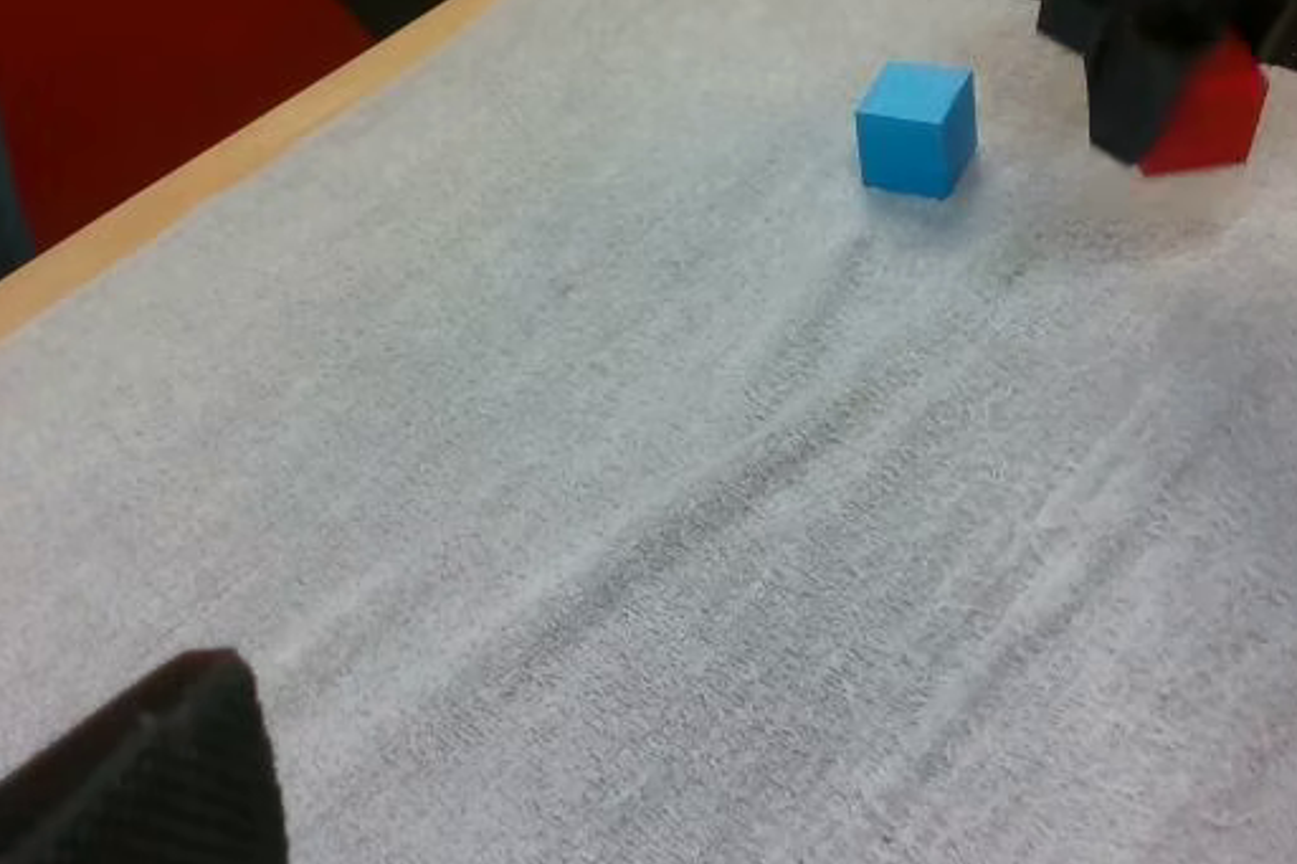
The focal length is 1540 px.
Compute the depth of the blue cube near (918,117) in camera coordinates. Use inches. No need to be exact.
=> 24
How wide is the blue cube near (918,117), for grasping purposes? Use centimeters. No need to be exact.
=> 5
